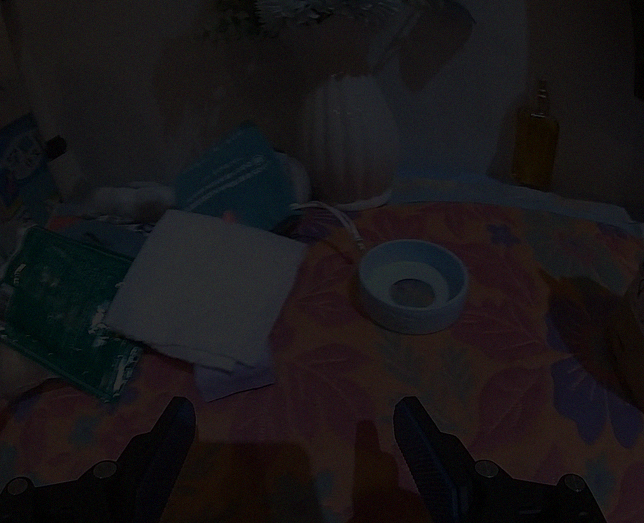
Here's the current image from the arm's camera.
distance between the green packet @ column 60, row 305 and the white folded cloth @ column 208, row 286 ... 105 mm
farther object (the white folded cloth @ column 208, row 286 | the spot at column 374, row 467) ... The white folded cloth @ column 208, row 286
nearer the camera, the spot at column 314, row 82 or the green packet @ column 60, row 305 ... The green packet @ column 60, row 305
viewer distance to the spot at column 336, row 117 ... 248 mm
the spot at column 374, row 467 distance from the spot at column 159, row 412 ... 117 mm
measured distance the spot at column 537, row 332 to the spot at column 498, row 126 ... 273 mm
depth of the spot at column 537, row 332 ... 169 mm
